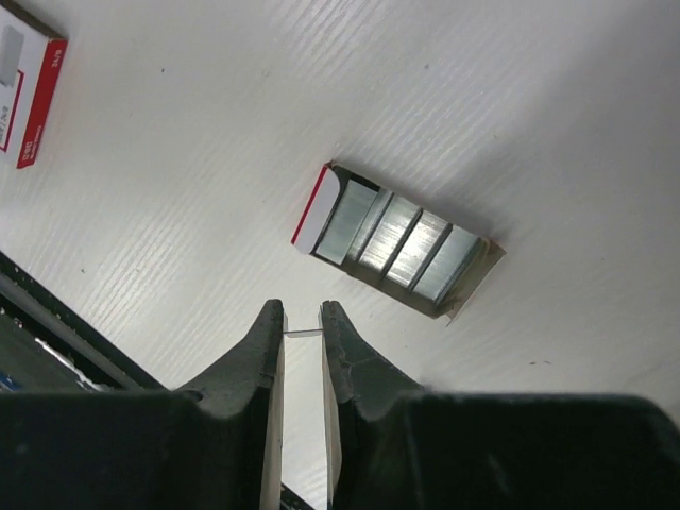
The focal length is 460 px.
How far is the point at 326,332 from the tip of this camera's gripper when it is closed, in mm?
36

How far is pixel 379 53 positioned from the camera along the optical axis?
0.530 ft

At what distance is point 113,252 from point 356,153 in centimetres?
14.0

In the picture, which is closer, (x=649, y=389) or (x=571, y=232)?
(x=571, y=232)

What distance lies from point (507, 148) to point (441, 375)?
0.108 m

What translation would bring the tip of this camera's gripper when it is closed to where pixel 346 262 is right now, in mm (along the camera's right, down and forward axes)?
(14, -14, 47)

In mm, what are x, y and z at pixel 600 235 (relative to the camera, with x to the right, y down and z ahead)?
(94, -7, 173)

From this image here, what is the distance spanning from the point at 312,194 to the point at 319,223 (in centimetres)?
1.2

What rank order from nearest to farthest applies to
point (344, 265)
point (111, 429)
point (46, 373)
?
point (111, 429)
point (344, 265)
point (46, 373)

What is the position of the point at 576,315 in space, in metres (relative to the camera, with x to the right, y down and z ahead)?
(0.094, 0.024, 0.189)

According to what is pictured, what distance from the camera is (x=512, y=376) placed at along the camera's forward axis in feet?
0.685

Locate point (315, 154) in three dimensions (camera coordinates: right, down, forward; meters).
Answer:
(-0.010, -0.040, 0.183)

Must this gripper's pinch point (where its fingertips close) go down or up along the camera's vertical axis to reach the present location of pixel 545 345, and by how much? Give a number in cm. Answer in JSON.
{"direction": "down", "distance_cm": 2.1}

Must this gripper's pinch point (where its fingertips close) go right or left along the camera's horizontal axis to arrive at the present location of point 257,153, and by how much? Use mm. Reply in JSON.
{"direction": "left", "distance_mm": 22}

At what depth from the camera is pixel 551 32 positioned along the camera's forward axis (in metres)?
0.148

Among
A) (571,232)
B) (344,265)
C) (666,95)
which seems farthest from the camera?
(344,265)

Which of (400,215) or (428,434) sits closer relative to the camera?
(428,434)

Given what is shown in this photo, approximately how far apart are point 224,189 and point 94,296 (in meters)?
0.114

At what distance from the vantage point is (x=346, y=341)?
10.4 centimetres

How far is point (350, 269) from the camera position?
0.641 feet

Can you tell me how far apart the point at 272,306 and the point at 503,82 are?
4.20 inches

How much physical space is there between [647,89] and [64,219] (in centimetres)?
25.5

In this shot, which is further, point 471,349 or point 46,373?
point 46,373

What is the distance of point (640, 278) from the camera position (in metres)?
0.177

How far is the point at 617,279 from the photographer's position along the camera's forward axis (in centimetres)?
17.9

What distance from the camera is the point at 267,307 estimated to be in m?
0.133

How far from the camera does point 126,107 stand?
0.193 meters
